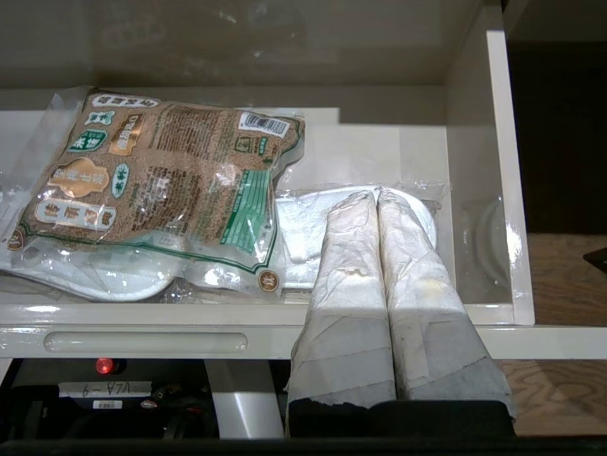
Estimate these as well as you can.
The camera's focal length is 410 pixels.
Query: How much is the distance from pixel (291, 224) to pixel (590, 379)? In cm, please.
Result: 74
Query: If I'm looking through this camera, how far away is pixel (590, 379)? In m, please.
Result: 0.76
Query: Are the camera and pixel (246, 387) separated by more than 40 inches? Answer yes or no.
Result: No.
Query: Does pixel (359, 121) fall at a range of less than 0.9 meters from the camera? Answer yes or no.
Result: Yes.
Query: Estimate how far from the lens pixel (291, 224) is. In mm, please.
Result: 423
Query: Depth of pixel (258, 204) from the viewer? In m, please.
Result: 0.42
